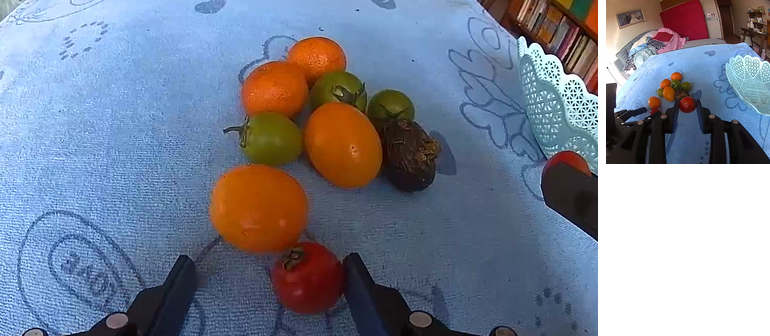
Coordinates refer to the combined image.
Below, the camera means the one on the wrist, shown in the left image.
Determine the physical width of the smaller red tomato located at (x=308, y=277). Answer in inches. 1.1 inches
